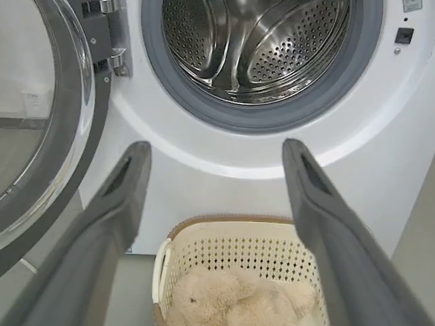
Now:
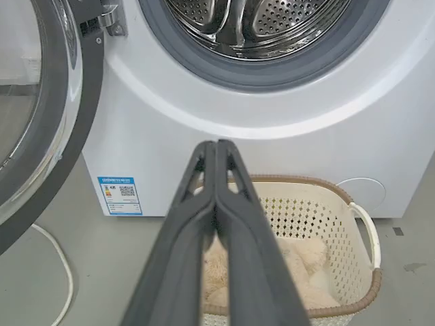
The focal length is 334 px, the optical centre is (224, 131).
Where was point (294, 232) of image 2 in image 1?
[283, 275]
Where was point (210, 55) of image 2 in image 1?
[207, 98]
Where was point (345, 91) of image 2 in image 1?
[332, 136]
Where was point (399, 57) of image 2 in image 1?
[381, 107]
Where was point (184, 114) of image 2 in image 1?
[180, 152]
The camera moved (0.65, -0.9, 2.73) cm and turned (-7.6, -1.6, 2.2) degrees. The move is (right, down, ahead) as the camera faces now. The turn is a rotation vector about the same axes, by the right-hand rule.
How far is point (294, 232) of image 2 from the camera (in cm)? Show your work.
In image 1: (283, 275)
Lens distortion: small
Without the rotation = (283, 275) rotated by (7.6, 1.6, -2.2) degrees = (294, 223)
Disparity in y = 223 - 232 = -9 px, too small to triangulate
Estimated depth ≈ 63.6 cm
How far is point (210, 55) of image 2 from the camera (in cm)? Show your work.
In image 1: (207, 98)
Lens distortion: small
Without the rotation = (207, 98) rotated by (7.6, 1.6, -2.2) degrees = (214, 53)
Disparity in x = 214 - 210 = 4 px, too small to triangulate
Estimated depth ≈ 50.6 cm
